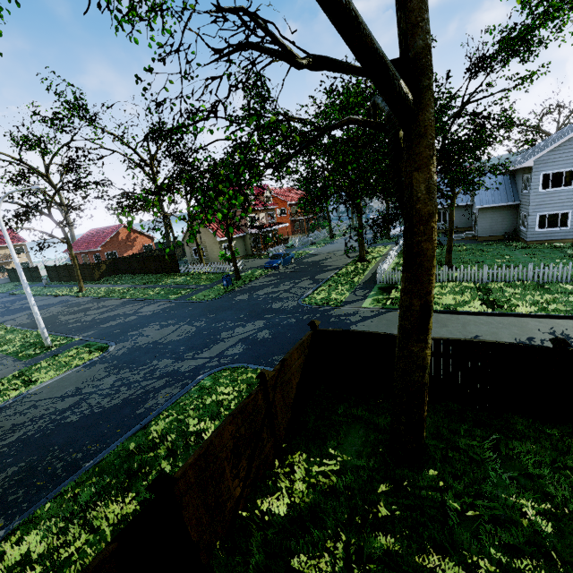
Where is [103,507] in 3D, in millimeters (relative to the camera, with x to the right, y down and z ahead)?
(-4012, 4836, 6277)

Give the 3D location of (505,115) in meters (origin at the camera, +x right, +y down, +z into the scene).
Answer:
(9.23, -7.19, 12.09)

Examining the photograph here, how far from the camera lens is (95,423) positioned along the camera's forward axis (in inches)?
367

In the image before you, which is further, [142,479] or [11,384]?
[11,384]

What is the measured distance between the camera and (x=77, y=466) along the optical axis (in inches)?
301

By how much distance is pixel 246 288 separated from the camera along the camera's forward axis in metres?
23.5

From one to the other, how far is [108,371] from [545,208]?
102 ft

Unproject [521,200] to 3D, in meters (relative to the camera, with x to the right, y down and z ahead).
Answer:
(20.29, -7.46, 24.73)

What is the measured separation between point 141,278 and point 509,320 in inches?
1363

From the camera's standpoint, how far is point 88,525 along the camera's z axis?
585 centimetres

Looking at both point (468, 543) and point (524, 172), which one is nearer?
point (468, 543)

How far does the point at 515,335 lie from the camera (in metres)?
10.9

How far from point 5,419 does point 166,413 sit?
6.23 meters

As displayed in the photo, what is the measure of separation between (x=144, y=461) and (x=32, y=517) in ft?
7.56

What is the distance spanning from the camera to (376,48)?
409cm

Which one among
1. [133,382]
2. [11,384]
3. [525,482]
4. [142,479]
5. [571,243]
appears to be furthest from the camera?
[571,243]

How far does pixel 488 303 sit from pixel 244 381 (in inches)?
483

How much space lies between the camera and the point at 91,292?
31047mm

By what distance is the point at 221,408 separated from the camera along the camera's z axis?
29.2 ft

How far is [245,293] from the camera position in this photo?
2222 cm

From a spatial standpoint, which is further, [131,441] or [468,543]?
[131,441]

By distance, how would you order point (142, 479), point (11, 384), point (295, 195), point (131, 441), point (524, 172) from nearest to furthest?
1. point (142, 479)
2. point (131, 441)
3. point (11, 384)
4. point (524, 172)
5. point (295, 195)

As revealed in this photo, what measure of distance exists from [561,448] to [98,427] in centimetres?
1211
